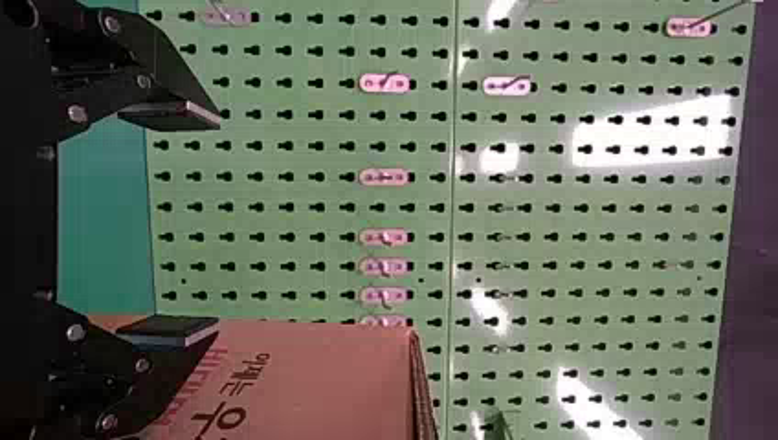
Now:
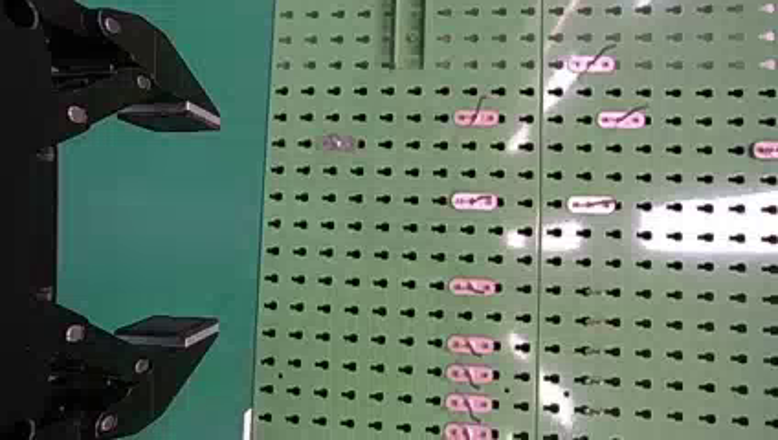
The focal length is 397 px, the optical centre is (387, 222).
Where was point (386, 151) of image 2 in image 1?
[284, 26]
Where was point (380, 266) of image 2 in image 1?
[285, 158]
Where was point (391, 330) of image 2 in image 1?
[301, 226]
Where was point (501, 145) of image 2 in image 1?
[414, 23]
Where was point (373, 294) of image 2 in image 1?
[279, 188]
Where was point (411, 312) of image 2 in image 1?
[321, 206]
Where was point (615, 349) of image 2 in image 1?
[526, 234]
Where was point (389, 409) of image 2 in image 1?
[303, 307]
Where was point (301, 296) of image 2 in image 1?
[200, 194]
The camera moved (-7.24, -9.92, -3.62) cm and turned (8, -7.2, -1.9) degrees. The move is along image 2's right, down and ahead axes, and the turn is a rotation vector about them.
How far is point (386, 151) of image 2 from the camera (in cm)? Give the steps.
Same point in image 1: (284, 26)
Lens distortion: small
Corrected for the turn = (284, 26) rotated by (-8, 7.2, 1.9) degrees = (345, 92)
Parallax in y = 92 − 151 = -59 px
Pixels from centre = 92 − 222 = -130 px
Depth = (focal length × move down − pixels from centre × move ahead) ÷ parallax = (397 × (-9.92) − (-130) × (-3.62)) ÷ (-59) = (-3938.24 − 470.6) ÷ (-59) = -4408.84 ÷ (-59) = 74.7 cm
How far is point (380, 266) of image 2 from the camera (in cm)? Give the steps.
Same point in image 1: (285, 158)
Lens distortion: small
Corrected for the turn = (285, 158) rotated by (-8, 7.2, 1.9) degrees = (339, 212)
Parallax in y = 212 − 266 = -54 px
Pixels from centre = 212 − 222 = -10 px
Depth = (focal length × move down − pixels from centre × move ahead) ÷ parallax = (397 × (-9.92) − (-10) × (-3.62)) ÷ (-54) = (-3938.24 − 36.2) ÷ (-54) = -3974.44 ÷ (-54) = 73.6 cm
